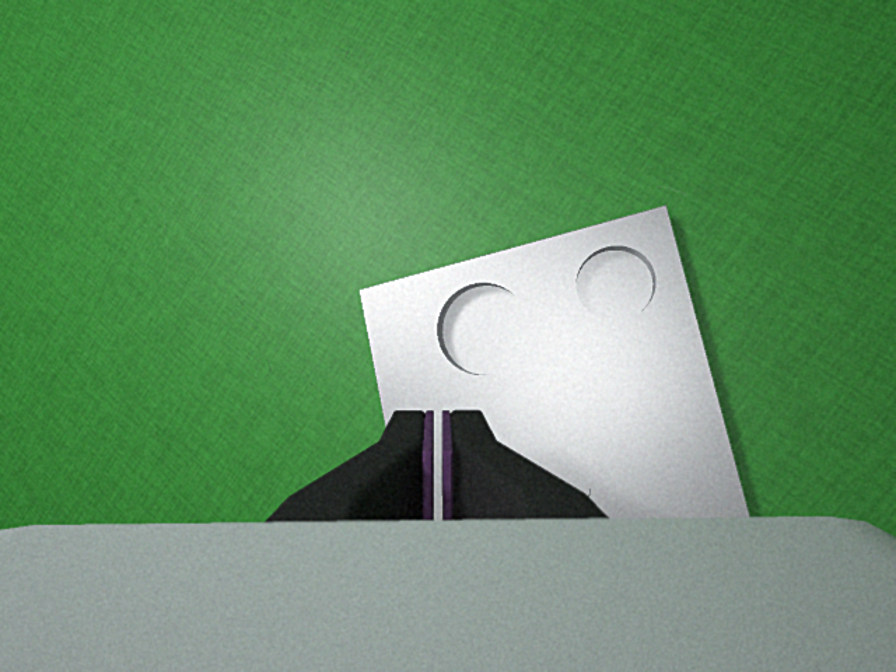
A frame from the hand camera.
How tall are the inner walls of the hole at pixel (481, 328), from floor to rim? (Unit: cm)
0.8 cm

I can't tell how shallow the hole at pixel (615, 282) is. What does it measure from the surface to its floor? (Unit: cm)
0.7 cm

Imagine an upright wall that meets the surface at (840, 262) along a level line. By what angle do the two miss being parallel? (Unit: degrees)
90°

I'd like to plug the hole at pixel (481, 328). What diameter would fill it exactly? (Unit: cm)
3.3 cm

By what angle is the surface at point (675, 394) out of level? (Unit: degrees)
0°

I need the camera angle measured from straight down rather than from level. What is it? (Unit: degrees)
16°

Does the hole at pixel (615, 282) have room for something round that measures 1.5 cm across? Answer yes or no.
yes

